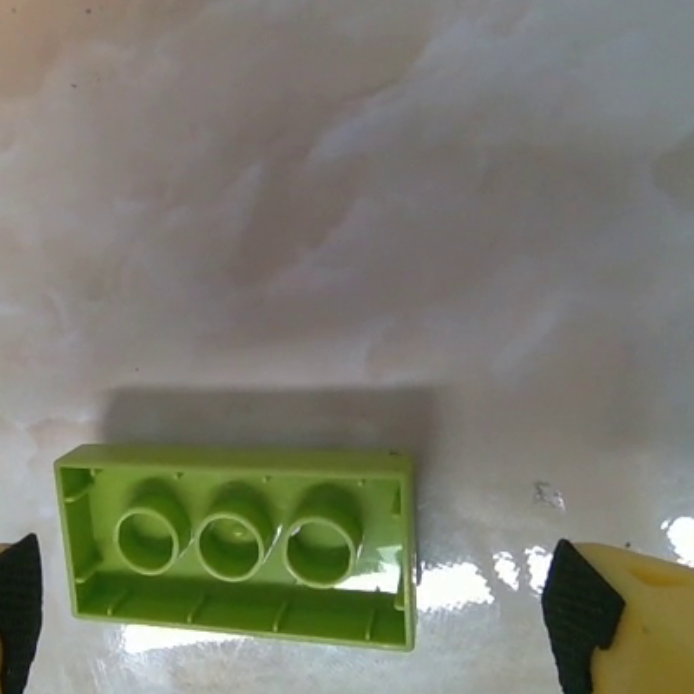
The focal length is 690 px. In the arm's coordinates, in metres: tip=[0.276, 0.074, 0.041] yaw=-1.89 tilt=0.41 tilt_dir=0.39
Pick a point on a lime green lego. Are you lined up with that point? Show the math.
Lime green lego: at (288, 545)
Going straight down, the gripper lands at: (331, 502)
Gap right in the picture ≈ -0.009 m
Gap up in the picture ≈ -0.009 m
Picture right, in the arm's axes = (cos(yaw), sin(yaw)) = (cos(-1.89), sin(-1.89)) = (-0.314, -0.949)
Picture up, in the arm's axes = (-sin(yaw), cos(yaw)) = (0.949, -0.314)
Move = gap right * picture right + gap up * picture up = -0.009 * (-0.314, -0.949) + (-0.009) * (0.949, -0.314) = (-0.006, 0.011) m
Target = tip + move = (0.276, 0.074) + (-0.006, 0.011) = (0.270, 0.085) m
Distance to move = sqrt((-0.006)^2 + 0.011^2) = 0.013 m
Lined up (within 0.02 m)? 0.013 < 0.02, so yes
